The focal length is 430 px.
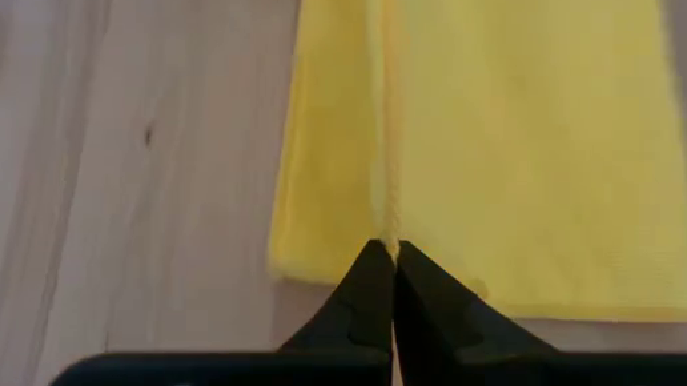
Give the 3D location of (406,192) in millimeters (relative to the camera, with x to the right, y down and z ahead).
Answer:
(28, 0, 193)

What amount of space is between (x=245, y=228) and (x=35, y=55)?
0.456ft

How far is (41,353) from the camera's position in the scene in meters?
0.18

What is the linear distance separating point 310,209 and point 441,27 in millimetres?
109

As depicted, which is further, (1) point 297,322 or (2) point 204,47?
(2) point 204,47

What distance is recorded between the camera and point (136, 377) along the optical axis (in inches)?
1.48

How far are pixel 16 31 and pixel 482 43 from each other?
232mm

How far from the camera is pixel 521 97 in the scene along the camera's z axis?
0.664ft

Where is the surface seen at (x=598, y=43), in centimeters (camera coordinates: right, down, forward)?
(12.7, -7.5, 21.0)

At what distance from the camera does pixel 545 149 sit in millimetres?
198

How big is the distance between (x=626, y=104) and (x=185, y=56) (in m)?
0.22

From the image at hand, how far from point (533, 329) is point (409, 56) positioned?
0.14 meters

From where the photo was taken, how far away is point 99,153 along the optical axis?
20.4 cm

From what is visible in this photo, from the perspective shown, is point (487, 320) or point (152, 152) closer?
point (487, 320)

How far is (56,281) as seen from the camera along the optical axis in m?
0.19

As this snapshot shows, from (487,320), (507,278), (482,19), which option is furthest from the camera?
(482,19)

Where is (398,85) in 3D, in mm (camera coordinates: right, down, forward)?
(26, -50, 203)

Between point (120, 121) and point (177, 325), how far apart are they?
0.325 feet

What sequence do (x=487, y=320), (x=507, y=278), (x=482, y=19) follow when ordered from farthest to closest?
1. (x=482, y=19)
2. (x=507, y=278)
3. (x=487, y=320)

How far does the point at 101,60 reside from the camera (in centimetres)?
21.5

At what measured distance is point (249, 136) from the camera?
0.20 meters

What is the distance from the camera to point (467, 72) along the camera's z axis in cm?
20.4
